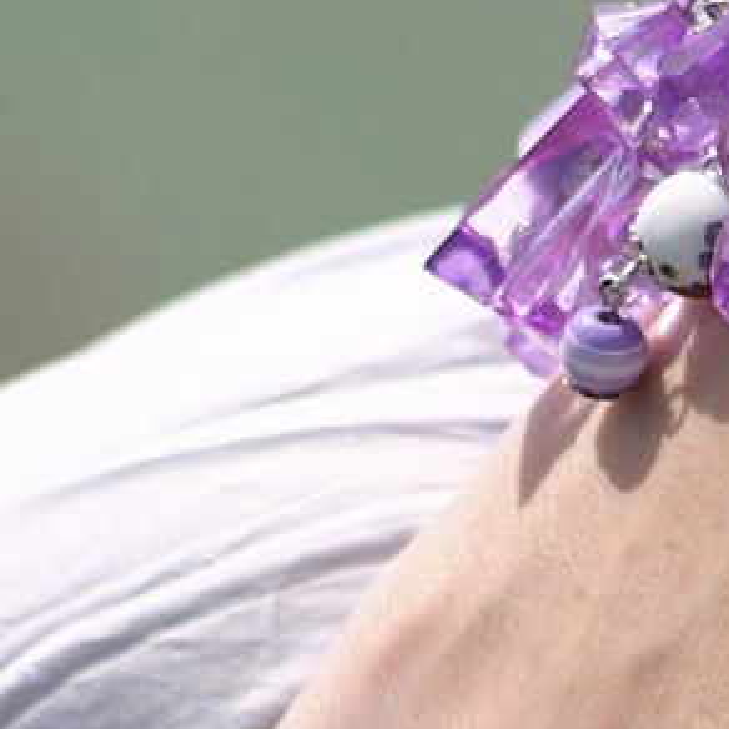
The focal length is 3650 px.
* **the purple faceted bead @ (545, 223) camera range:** 13.8 inches.
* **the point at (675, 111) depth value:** 13.6 inches.
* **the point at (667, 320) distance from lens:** 13.6 inches.
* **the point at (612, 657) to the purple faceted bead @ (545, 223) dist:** 1.9 inches.
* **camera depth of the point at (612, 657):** 13.0 inches.
